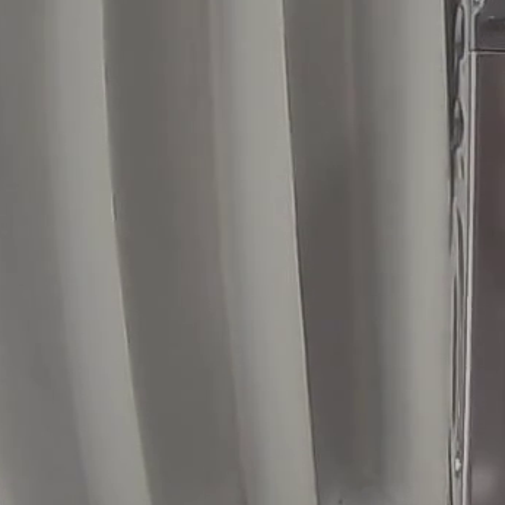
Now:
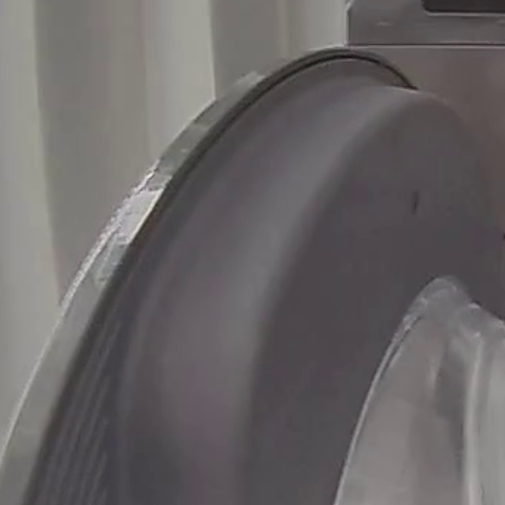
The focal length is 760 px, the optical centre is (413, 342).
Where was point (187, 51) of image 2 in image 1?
[258, 50]
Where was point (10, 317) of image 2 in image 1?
[67, 318]
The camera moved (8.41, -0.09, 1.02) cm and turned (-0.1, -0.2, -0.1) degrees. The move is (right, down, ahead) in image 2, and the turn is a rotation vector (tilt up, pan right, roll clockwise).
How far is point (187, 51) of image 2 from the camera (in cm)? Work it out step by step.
Same point in image 1: (258, 50)
Lens distortion: too large to triangulate
Depth ≈ 83.6 cm
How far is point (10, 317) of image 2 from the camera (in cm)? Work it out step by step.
Same point in image 1: (67, 318)
Lens distortion: too large to triangulate
Depth ≈ 95.7 cm
